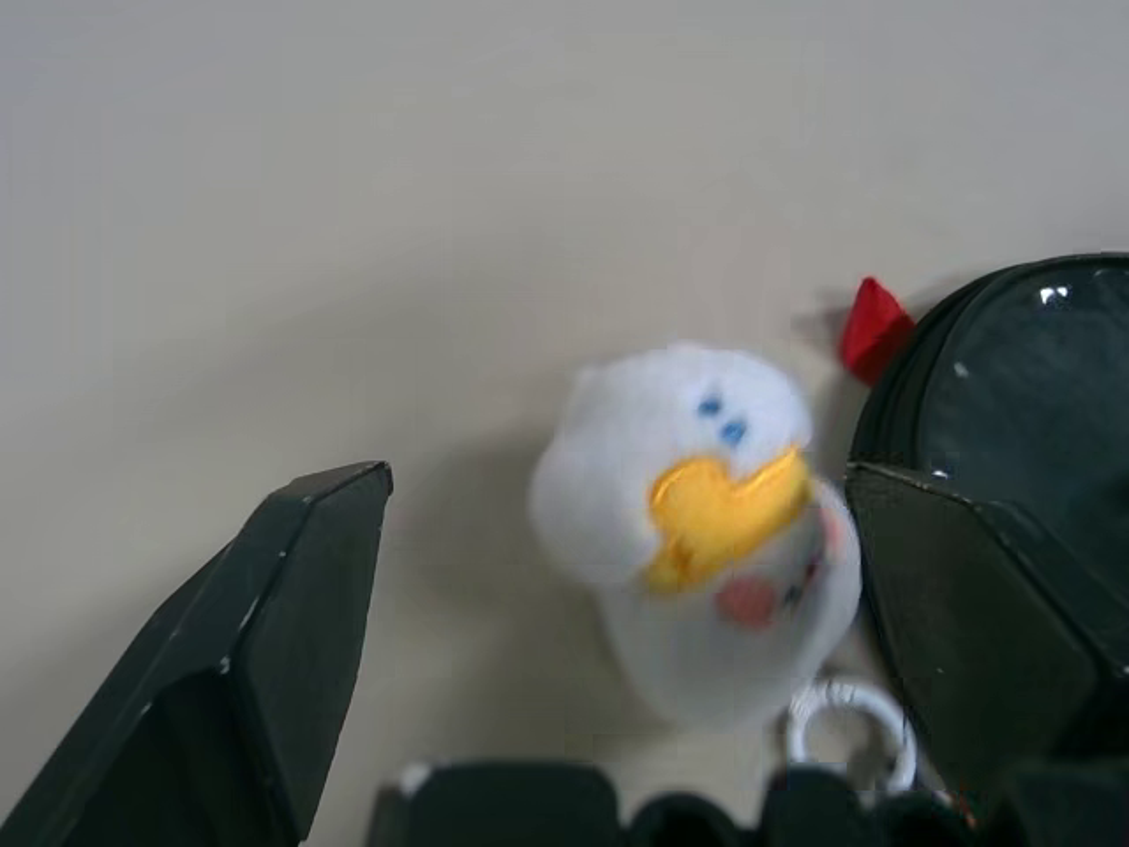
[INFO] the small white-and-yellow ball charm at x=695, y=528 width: 1.8 inches
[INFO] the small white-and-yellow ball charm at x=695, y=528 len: 2.7 inches
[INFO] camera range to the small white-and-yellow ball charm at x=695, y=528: 4.4 inches
